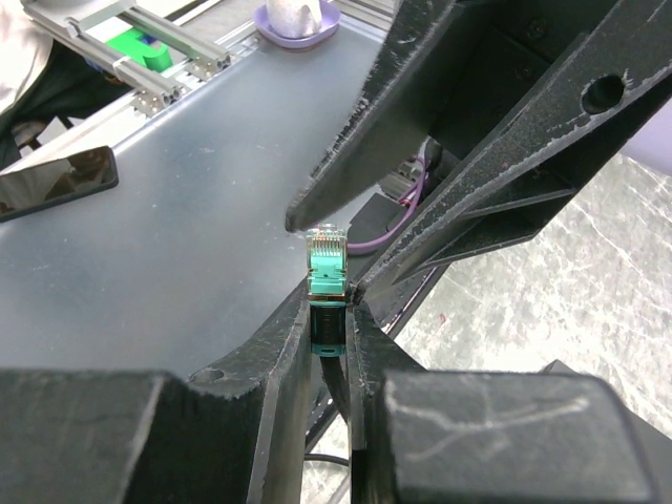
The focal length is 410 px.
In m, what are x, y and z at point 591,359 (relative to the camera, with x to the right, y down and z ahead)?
(0.280, 0.124, 0.463)

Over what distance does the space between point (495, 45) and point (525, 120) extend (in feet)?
0.15

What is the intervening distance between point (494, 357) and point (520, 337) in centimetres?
4.2

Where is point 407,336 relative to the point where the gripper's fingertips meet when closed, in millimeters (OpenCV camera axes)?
(79, 81, 326)

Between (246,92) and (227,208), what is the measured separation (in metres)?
0.25

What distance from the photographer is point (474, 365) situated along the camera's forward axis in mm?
458

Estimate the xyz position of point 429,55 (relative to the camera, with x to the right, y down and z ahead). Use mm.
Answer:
(24, -55, 115)

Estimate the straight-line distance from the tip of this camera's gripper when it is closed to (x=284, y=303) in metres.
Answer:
0.35

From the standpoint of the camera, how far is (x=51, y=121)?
863 mm

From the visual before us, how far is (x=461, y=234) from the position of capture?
0.461 feet

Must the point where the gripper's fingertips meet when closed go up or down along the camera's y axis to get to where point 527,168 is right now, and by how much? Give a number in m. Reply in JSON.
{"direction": "up", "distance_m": 0.039}

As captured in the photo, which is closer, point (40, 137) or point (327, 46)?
point (327, 46)

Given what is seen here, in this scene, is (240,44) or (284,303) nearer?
(284,303)

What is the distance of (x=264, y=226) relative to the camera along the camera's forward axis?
0.55 meters

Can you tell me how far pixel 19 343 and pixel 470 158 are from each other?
0.55 metres

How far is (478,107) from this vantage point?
0.15 metres

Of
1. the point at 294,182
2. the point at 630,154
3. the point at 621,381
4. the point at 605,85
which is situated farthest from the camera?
the point at 630,154

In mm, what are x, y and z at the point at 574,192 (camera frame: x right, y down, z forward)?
(76, -19, 136)

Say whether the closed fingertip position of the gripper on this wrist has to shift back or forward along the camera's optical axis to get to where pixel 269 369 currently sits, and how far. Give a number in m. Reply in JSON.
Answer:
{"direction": "back", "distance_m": 0.071}

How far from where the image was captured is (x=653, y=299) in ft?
1.65

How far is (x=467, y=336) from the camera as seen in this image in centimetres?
47.6

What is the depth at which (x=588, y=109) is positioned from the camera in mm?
98

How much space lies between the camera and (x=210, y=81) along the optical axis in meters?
0.71

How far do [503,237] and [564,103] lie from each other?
5.8 cm

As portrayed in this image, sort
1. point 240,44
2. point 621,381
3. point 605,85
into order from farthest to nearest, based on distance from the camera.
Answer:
point 240,44 > point 621,381 > point 605,85

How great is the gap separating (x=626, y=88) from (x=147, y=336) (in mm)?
492

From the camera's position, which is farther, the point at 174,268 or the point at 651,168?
the point at 651,168
